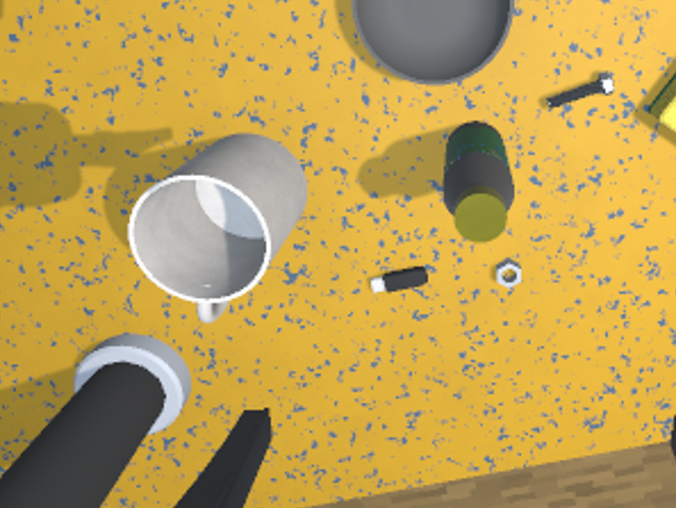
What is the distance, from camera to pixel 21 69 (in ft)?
1.616

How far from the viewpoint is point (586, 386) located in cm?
52.6

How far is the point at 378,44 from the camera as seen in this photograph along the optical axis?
1.349 feet

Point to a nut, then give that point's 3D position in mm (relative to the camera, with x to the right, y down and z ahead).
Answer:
(508, 279), at (142, 19, 490)

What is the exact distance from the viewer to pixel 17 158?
52.6 centimetres

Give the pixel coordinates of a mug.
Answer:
(215, 224)

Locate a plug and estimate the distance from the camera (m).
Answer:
(399,279), 0.501 m

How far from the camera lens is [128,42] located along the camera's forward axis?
0.467 m

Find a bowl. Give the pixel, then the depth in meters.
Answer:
(433, 1), 0.404 meters

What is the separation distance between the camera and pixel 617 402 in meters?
0.528

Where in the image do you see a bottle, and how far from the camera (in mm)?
[476,181], 344 mm

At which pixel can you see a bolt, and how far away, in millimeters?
(583, 92), 403 millimeters

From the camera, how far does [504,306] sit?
50.6 centimetres

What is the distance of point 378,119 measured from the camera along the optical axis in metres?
0.455
